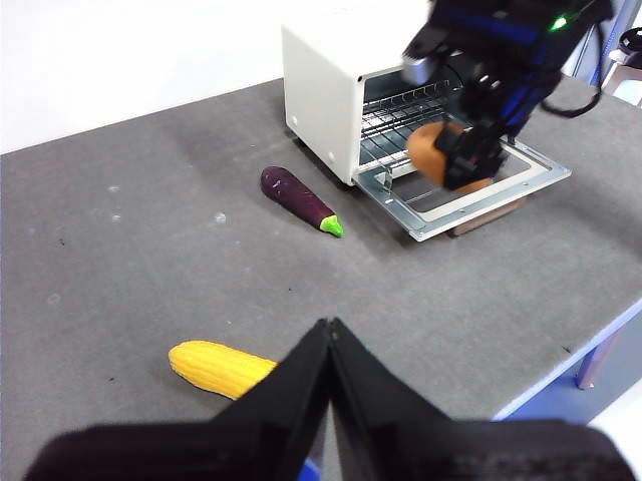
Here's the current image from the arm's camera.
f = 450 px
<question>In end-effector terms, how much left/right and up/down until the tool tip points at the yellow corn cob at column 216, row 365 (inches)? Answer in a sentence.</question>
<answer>It needs 4.4 inches to the left and 7.9 inches down.</answer>
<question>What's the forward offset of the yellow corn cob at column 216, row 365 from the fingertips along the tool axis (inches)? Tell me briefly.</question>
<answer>About 10.8 inches.</answer>
